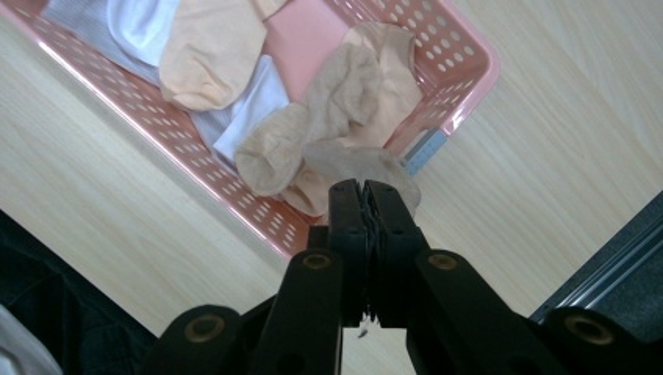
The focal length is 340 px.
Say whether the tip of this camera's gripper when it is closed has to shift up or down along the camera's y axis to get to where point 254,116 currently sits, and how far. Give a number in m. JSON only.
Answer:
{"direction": "up", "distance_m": 0.066}

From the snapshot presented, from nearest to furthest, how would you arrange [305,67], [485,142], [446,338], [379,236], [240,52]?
[446,338] → [379,236] → [240,52] → [305,67] → [485,142]

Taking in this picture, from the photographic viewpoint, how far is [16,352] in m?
0.331

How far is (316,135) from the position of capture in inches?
11.35

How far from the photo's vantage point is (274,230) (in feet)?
0.858

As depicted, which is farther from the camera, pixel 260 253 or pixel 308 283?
pixel 260 253

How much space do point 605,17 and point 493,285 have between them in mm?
281

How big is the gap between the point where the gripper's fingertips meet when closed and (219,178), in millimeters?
176

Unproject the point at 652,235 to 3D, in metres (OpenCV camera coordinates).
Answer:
(1.005, 0.150, 1.055)

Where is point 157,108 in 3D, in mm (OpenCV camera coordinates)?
(-146, -66, 284)

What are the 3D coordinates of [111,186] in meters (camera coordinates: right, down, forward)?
(-0.204, 0.000, 0.314)

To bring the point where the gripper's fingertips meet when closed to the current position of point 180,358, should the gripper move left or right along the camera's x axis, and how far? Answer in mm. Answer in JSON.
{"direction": "left", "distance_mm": 31}

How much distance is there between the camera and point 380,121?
314 mm

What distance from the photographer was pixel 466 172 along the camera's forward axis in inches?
13.09

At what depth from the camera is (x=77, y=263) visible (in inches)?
12.63

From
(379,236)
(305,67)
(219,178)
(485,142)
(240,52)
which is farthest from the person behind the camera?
(485,142)

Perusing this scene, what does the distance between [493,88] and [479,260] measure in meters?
0.170

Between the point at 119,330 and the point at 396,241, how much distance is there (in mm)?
386

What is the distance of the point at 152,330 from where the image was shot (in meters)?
0.333

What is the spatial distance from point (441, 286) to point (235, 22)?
289 mm

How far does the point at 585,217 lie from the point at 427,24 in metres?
0.258

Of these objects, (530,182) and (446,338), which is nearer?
(446,338)

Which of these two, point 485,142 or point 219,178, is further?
point 485,142

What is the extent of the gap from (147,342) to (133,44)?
0.290 m

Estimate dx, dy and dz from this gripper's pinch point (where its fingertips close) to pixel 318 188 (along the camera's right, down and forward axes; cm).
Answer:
(-2.0, -0.6, 18.8)

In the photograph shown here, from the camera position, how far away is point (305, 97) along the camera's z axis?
298mm

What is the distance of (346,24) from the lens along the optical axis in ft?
1.013
